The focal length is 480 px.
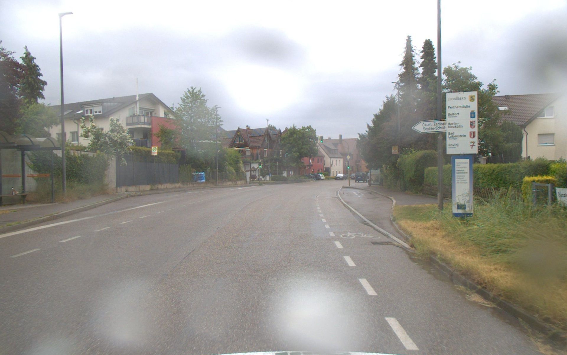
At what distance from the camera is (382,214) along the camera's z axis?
18640 mm

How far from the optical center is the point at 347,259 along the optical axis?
8989mm

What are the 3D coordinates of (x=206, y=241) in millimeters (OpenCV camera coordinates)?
(-1902, 1480, 11151)

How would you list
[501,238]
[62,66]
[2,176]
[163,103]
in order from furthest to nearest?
1. [163,103]
2. [62,66]
3. [2,176]
4. [501,238]

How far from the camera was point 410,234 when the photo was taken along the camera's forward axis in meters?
11.5

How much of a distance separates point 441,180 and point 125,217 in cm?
1701

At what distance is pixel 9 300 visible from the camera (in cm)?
579

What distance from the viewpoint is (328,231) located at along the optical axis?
13.4m

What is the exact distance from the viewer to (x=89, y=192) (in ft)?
82.5

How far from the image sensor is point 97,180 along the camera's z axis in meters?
27.7

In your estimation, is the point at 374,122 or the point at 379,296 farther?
the point at 374,122

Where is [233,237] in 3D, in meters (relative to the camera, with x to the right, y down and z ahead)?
(-1.35, 1.49, 11.82)

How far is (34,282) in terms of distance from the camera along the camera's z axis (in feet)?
22.0

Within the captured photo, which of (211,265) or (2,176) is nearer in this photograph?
(211,265)

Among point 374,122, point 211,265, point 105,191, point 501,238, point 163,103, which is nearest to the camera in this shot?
point 501,238

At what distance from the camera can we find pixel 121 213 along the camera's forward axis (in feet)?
59.0

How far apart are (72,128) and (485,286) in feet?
207

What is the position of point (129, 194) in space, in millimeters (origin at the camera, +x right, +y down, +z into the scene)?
(-10148, 1229, 30548)

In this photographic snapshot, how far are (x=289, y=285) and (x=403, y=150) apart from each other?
32.7 meters

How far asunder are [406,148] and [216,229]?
1017 inches

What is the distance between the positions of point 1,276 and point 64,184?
15.7m

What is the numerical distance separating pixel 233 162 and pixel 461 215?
182 feet

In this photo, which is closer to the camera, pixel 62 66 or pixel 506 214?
pixel 506 214
